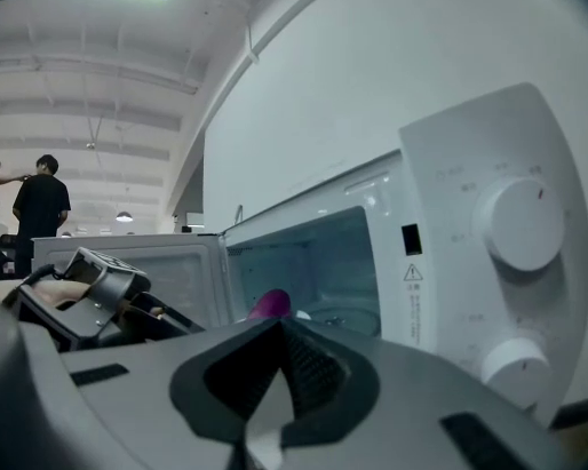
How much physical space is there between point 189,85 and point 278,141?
262.9cm

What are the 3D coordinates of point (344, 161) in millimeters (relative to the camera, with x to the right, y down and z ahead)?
(162, -229, 508)

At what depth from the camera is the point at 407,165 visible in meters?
0.087

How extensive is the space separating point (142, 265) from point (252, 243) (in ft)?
0.632

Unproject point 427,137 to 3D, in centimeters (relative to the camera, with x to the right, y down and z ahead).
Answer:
(7.5, -5.3, 7.5)

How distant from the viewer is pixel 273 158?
75.5 centimetres

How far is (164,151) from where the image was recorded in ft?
11.292

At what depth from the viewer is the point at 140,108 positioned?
6.878 ft

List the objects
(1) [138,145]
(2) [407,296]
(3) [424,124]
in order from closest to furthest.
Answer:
(3) [424,124], (2) [407,296], (1) [138,145]

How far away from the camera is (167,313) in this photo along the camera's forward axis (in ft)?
0.463

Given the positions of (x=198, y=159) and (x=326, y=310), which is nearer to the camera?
(x=326, y=310)

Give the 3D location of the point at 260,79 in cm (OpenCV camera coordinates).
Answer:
(-20.5, -100.5, 86.8)

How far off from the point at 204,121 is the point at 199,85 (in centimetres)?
126.7

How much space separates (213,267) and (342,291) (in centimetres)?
31.9

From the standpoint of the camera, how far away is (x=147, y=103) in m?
2.060

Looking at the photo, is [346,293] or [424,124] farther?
[346,293]

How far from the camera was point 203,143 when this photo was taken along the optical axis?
1801 millimetres

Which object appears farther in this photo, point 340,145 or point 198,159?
point 198,159

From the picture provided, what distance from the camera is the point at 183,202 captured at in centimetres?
393.9

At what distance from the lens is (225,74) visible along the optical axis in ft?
3.821

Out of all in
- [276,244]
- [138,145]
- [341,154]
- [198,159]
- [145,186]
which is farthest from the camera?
[145,186]

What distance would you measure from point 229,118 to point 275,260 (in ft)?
4.335

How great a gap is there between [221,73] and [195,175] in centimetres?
181.9
